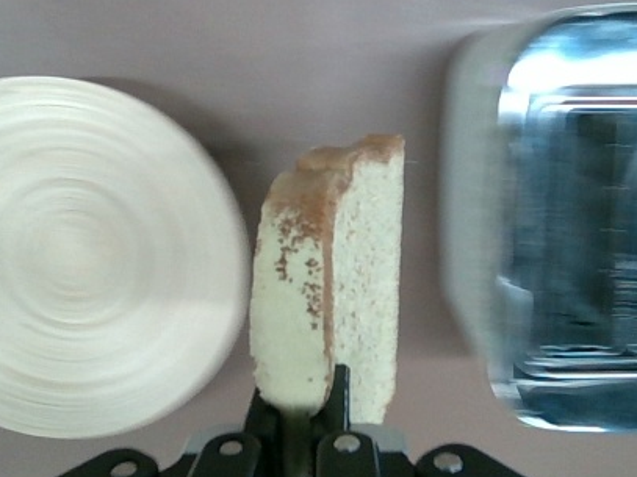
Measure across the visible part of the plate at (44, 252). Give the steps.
Physical size ≈ 30.6 cm
Edge pixels: (52, 77), (52, 437)
Size in pixels = 437 − 77 = 360 px
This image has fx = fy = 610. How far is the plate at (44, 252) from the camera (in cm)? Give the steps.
Distance from the camera = focal length × physical size ÷ size in pixels = 610 × 30.6 ÷ 360 = 51.9 cm
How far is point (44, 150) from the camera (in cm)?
48.4
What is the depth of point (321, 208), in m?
0.12
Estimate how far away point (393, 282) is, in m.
0.23
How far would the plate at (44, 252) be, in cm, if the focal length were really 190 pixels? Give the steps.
Distance from the camera = focal length × physical size ÷ size in pixels = 190 × 30.6 ÷ 360 = 16.1 cm
